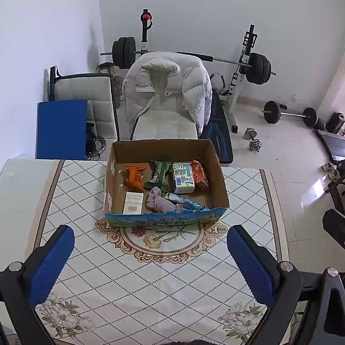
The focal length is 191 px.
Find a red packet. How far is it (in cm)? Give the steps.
Position in the image: (200, 174)
Endpoints: (194, 159), (204, 190)
Size in the image = √((204 − 194)² + (190 − 159)²) = 33 px
True size ≈ 10.8 cm
Depth = focal length × true size / size in the image = 191 × 10.8 / 33 = 62.5 cm
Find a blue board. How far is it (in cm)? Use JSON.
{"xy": [61, 129], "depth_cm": 98.2}
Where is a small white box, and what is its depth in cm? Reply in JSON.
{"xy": [133, 203], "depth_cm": 59.4}
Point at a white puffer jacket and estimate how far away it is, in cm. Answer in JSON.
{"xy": [167, 90], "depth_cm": 123.1}
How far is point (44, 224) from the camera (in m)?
0.57
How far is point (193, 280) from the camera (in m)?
0.48
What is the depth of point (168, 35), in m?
1.63
